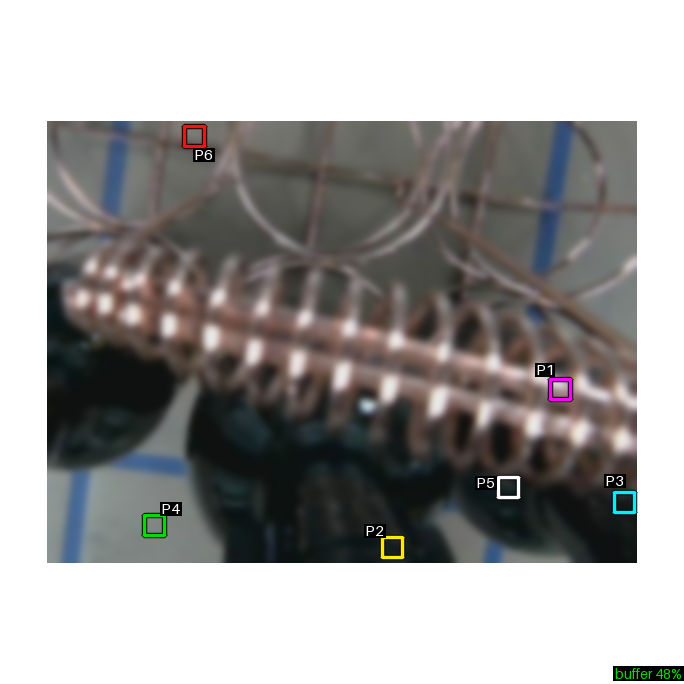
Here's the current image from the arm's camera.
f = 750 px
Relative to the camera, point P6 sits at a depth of 39 centimetres.
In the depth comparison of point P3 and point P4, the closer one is point P3.
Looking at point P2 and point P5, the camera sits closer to point P2.
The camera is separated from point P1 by 10 centimetres.
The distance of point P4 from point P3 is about 29 centimetres.
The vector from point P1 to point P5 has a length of 16 centimetres.
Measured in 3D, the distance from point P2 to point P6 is 31 centimetres.
